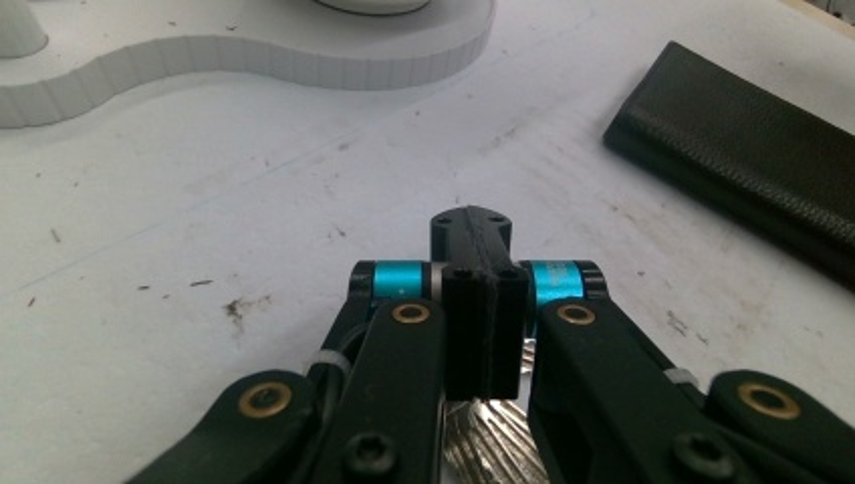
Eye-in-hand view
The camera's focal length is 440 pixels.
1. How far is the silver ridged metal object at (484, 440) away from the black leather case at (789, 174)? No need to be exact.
179 millimetres.
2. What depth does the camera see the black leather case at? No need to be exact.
189 millimetres.
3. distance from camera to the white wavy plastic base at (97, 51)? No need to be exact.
158 millimetres.
